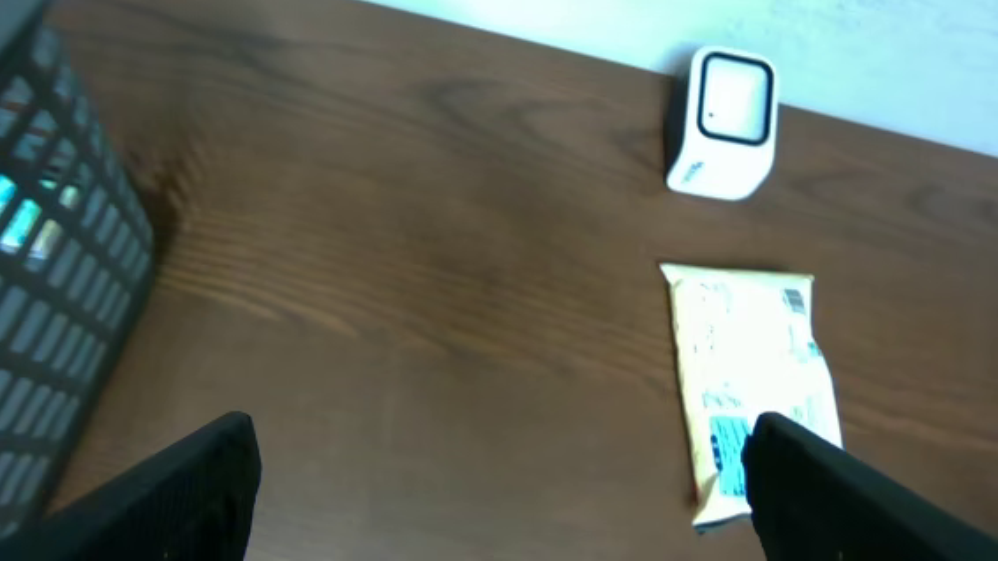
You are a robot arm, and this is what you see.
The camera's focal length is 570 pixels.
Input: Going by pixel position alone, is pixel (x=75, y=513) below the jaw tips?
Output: yes
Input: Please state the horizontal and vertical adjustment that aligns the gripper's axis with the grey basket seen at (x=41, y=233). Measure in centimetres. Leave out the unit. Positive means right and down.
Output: (-22.5, 4.6)
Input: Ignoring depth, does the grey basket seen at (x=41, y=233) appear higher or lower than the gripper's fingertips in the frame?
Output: higher
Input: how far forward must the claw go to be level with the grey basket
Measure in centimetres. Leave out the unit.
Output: 18.2
